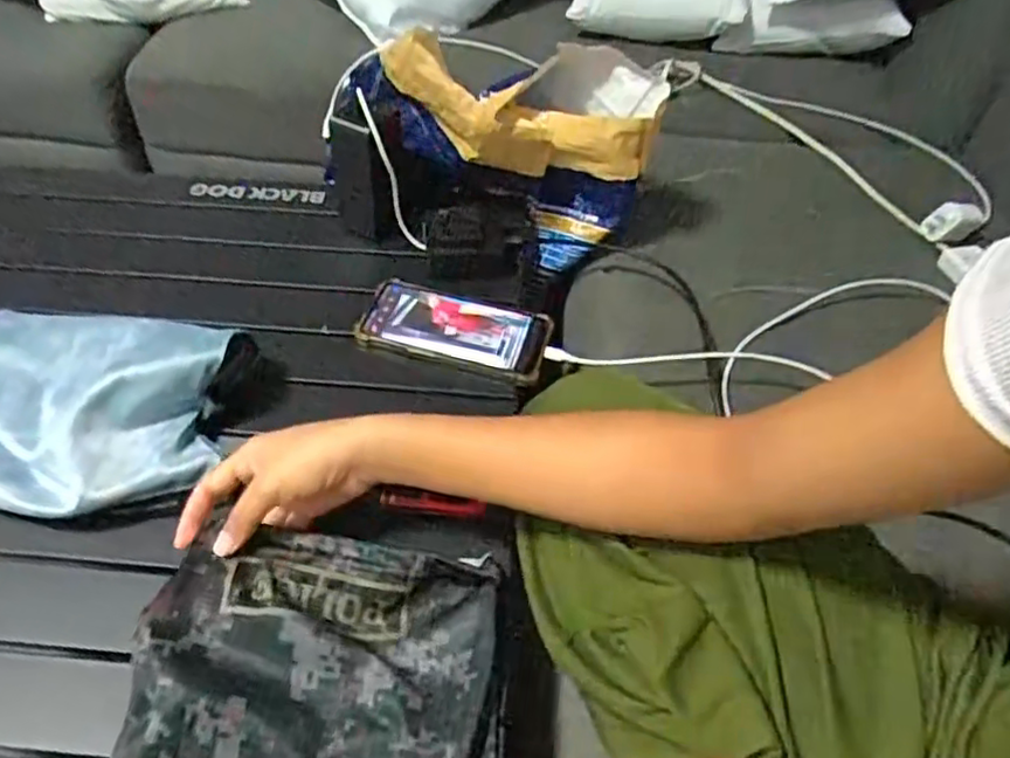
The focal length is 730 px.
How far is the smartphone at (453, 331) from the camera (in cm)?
65.8
